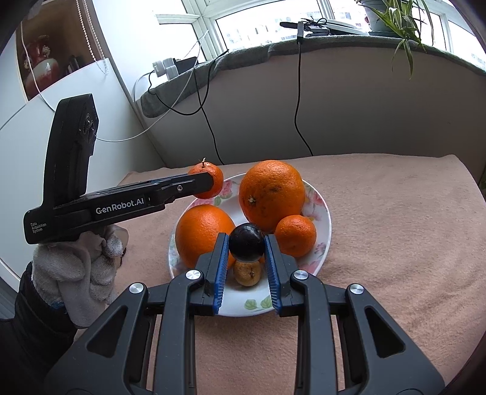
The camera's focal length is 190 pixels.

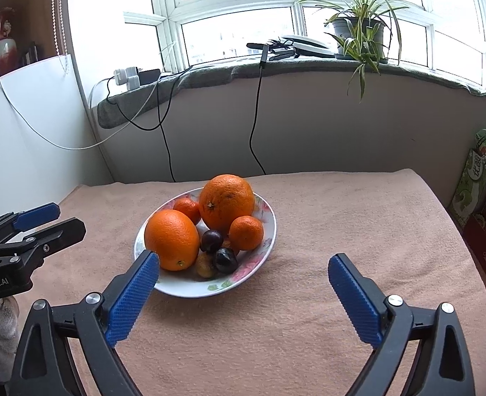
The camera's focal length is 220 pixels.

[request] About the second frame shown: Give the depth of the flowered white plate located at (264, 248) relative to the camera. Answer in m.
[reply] 0.219m
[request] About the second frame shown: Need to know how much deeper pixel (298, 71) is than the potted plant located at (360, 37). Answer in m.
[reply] 0.131m
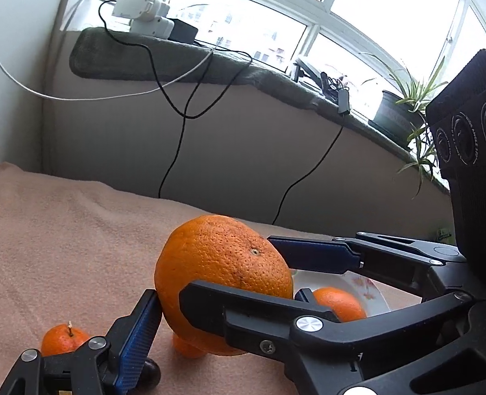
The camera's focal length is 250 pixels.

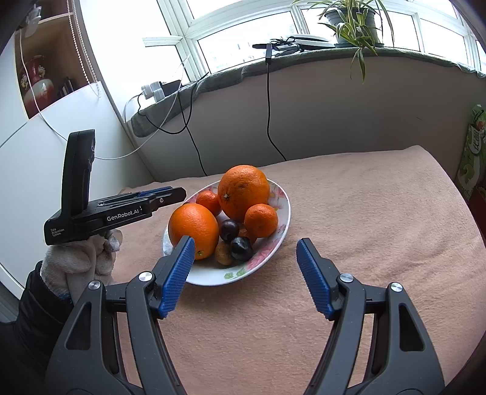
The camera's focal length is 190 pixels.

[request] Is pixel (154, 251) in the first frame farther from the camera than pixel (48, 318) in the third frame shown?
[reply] yes
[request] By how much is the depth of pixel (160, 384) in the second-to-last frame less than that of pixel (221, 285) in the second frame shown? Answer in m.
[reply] 0.055m
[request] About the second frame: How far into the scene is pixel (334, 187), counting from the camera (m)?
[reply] 0.326m
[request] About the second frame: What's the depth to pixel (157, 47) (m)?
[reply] 0.907m
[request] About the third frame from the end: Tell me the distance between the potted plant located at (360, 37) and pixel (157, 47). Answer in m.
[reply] 1.087m
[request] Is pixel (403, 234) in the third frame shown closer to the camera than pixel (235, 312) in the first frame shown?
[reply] no
